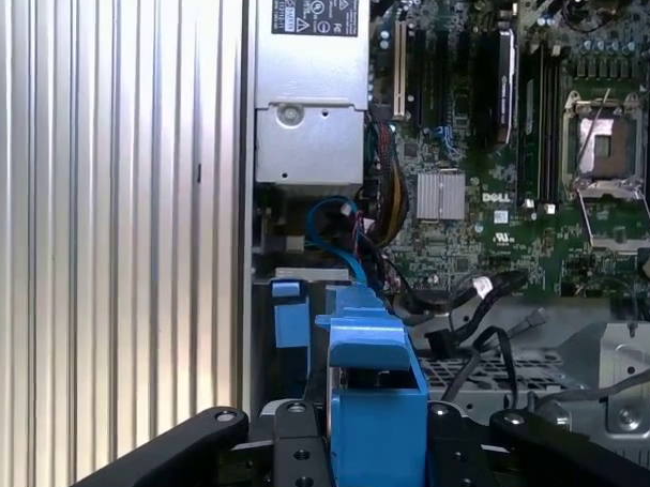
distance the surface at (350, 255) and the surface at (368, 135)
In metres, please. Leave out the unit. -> 0.10
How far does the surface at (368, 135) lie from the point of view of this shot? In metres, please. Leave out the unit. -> 0.35
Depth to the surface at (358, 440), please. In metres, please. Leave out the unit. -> 0.10
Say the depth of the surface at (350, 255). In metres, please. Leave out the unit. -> 0.31
